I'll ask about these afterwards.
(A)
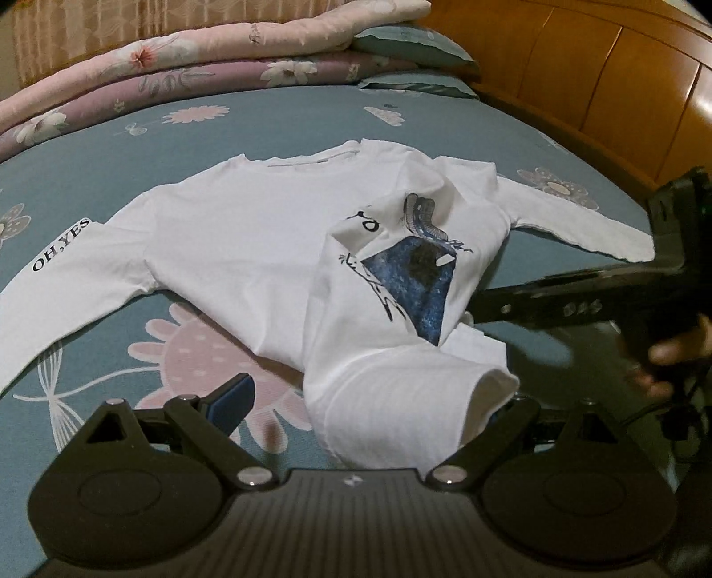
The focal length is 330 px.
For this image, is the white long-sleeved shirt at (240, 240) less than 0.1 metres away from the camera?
no
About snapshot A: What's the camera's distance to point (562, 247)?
0.341 metres, roughly.
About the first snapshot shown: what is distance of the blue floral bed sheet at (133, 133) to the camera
Close to 0.491 metres.
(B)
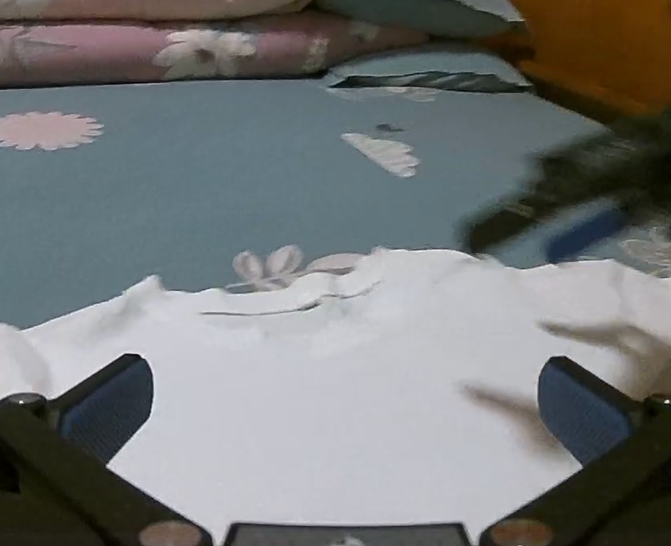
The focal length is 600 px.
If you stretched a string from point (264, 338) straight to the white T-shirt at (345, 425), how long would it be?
Approximately 0.082 metres.
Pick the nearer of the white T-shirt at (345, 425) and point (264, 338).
I'd say the white T-shirt at (345, 425).
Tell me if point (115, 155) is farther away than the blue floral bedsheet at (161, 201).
yes
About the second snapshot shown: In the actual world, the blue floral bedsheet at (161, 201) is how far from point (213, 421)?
Straight line: 0.265 metres.
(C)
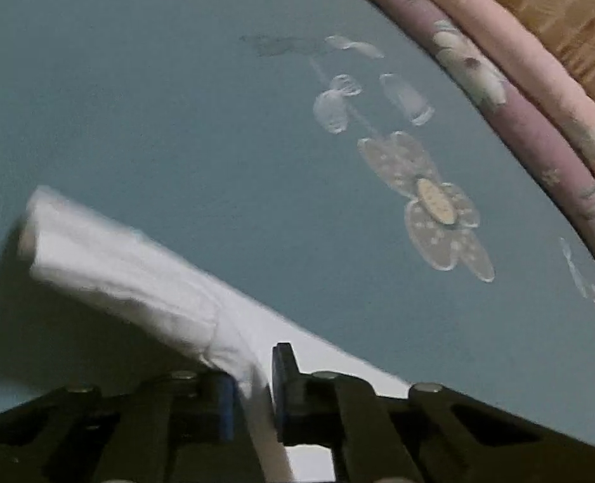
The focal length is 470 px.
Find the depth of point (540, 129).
About 0.826 metres from the camera.
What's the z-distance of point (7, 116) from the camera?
The camera is 0.199 metres from point (7, 116).
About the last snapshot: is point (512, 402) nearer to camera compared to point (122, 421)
no
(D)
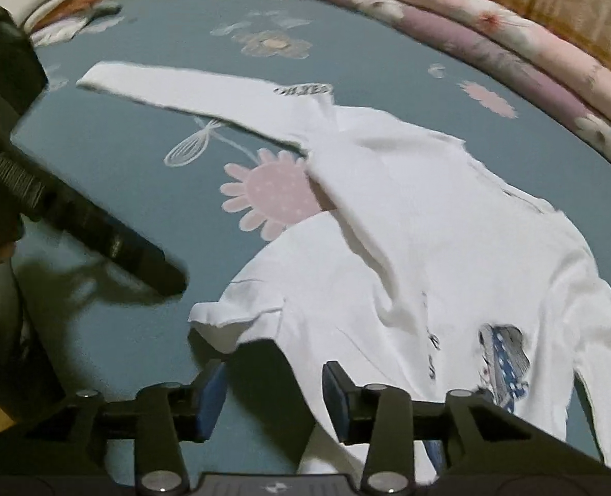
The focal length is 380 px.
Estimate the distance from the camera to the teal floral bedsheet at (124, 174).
It's roughly 0.359 metres from the lens.
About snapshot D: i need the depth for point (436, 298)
Around 0.315 metres.
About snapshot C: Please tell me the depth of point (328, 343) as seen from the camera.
It's about 0.239 metres away.
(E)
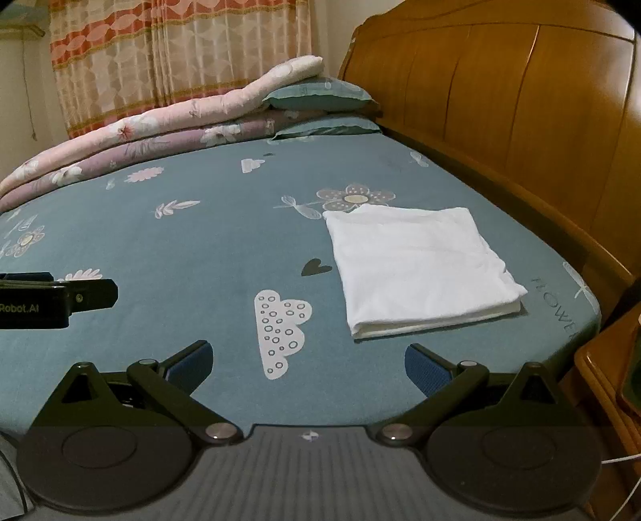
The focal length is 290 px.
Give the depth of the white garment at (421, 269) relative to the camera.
The camera is 0.355 metres from the white garment at (421, 269).
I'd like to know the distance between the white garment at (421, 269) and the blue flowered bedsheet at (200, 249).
They're about 0.341 metres apart.
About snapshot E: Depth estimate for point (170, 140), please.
Close to 1.009 metres.
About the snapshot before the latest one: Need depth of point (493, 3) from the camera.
Its depth is about 0.846 metres.
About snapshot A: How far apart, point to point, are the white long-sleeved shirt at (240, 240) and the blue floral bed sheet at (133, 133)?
They're about 0.484 metres apart.
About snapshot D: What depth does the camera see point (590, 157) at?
Approximately 0.691 metres.
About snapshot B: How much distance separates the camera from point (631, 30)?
It's 0.897 metres away.
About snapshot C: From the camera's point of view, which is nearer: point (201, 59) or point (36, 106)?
Pretty sure it's point (36, 106).
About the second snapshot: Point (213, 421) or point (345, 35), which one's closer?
Pretty sure it's point (213, 421).
